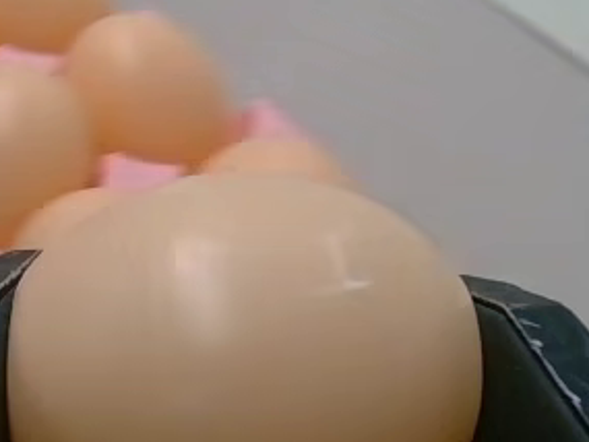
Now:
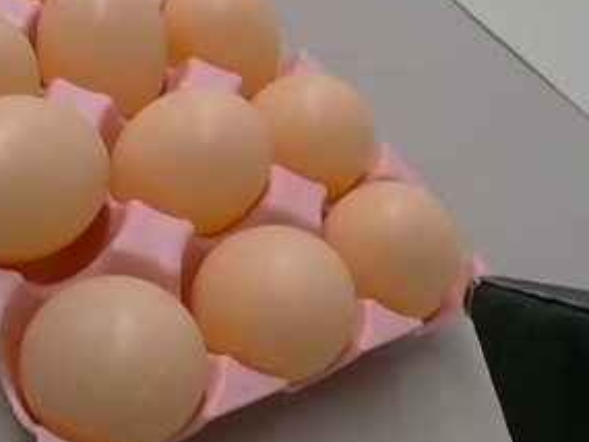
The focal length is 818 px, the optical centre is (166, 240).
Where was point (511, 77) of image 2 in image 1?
out of view
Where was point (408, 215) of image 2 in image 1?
out of view
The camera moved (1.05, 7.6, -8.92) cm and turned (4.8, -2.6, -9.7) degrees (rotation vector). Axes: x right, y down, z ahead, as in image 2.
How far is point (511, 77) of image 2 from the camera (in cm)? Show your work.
In image 1: out of view, so can't triangulate
Depth by eye ~ 35.4 cm
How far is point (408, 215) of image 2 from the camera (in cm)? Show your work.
In image 1: out of view, so can't triangulate
Depth by eye ~ 21.5 cm
